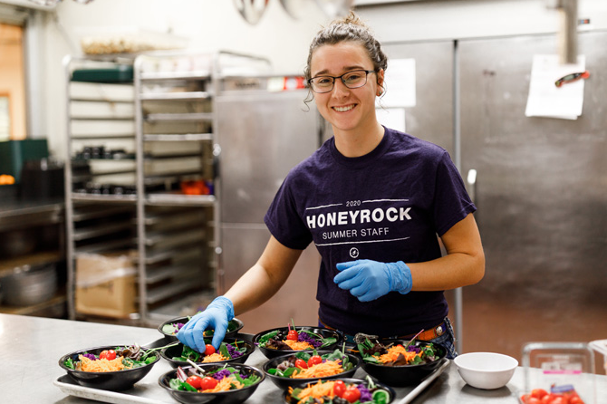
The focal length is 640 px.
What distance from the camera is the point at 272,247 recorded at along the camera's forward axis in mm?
2067

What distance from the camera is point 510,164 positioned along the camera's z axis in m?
3.31

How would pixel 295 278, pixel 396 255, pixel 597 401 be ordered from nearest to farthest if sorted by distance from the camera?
pixel 597 401, pixel 396 255, pixel 295 278

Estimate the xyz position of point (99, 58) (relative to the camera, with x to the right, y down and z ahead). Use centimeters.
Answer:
(-146, -103, 463)

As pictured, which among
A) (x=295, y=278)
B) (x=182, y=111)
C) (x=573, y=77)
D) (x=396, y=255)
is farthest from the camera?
(x=182, y=111)

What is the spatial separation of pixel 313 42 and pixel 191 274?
346 cm

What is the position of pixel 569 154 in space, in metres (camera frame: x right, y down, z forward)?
(1.35, -0.24, 3.18)

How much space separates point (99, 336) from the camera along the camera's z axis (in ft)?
6.82

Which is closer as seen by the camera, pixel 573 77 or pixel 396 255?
pixel 396 255

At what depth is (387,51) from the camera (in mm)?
3536

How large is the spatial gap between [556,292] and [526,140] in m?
0.79

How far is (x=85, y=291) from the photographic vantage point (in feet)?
15.4

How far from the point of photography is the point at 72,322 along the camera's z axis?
228cm

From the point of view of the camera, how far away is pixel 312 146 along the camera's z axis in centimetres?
378

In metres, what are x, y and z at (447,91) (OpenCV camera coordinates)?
(0.78, -0.60, 3.42)

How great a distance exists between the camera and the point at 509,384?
5.15 feet

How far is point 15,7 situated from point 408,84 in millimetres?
3403

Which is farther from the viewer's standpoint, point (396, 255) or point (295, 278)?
point (295, 278)

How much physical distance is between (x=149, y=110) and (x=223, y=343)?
10.7 feet

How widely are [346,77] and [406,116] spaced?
1.75m

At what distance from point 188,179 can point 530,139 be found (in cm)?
249

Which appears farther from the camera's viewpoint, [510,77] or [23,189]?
[23,189]

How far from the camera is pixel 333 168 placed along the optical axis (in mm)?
1973
